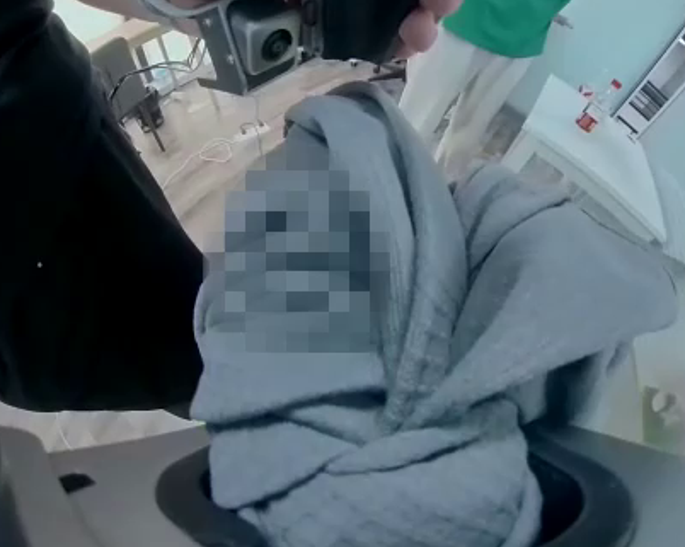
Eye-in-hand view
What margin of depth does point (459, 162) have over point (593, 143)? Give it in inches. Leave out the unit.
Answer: 16.1
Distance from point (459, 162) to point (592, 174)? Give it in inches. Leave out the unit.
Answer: 21.5
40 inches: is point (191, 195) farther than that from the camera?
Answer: Yes.
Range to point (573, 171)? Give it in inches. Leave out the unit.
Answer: 22.0
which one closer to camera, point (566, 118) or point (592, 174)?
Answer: point (592, 174)
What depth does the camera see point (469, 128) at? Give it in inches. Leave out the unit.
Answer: 32.9
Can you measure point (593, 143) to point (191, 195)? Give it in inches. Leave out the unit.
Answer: 72.0
